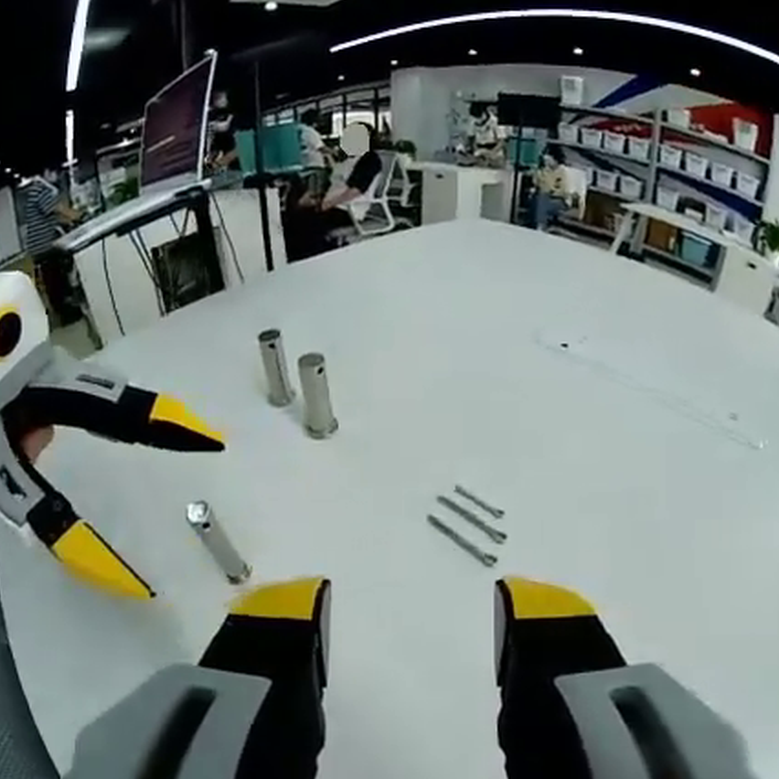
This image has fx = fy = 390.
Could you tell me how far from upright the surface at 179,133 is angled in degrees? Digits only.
13

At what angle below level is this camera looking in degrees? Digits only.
36

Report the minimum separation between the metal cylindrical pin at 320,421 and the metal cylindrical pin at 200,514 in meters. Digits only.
0.117

